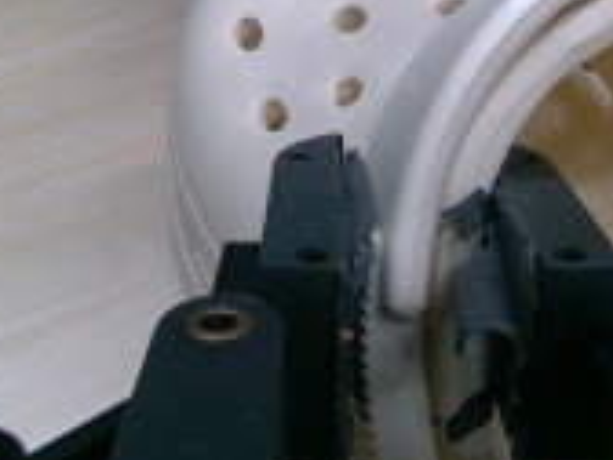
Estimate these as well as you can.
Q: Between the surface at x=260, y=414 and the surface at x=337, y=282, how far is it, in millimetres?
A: 21
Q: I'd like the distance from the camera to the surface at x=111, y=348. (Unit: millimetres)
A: 262
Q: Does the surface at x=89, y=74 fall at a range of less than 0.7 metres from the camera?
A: Yes.
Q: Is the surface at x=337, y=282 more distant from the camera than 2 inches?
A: Yes.
